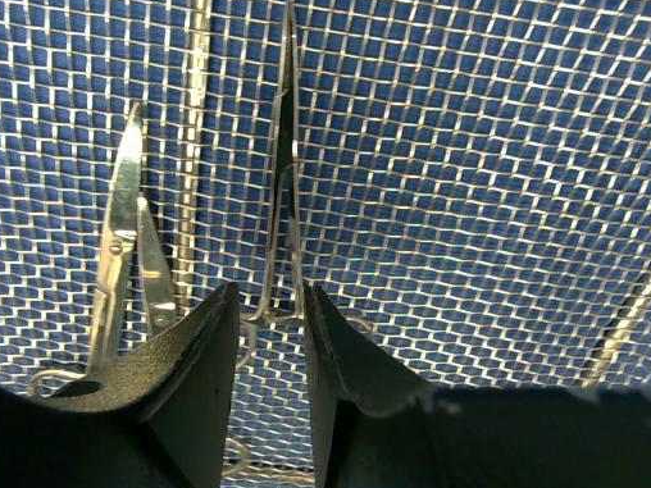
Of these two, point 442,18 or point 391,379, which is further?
point 442,18

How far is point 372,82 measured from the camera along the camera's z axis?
13.5cm

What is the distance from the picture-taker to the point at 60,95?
133mm

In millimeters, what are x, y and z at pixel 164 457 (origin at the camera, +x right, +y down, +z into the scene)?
(-20, 27, 61)

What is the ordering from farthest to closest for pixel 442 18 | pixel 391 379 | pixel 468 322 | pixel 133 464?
pixel 468 322 → pixel 442 18 → pixel 391 379 → pixel 133 464

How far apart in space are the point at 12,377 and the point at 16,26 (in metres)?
0.132

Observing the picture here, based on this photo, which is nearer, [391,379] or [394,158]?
[391,379]

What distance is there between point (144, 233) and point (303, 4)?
0.269 feet

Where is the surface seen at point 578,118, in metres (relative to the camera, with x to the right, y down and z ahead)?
(0.070, -0.035, 0.144)

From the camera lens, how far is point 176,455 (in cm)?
6.7

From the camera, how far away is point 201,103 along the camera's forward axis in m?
0.135

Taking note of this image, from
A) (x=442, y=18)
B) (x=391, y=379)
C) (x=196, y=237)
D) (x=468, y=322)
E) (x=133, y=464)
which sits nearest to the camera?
(x=133, y=464)

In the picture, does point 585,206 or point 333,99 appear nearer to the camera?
point 333,99

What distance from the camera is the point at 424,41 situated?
0.426ft

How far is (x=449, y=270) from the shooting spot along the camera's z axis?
16.8 cm

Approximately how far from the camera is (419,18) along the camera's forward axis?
12.8 centimetres

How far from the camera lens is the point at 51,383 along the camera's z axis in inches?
7.43

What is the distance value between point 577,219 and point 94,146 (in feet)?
0.481

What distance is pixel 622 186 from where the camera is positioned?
0.509 feet

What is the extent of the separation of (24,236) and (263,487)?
5.91 inches

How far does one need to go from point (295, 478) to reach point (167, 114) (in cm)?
16.9

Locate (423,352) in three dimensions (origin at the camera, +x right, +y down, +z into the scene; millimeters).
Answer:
(35, 40, 187)

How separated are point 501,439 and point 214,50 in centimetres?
12.2
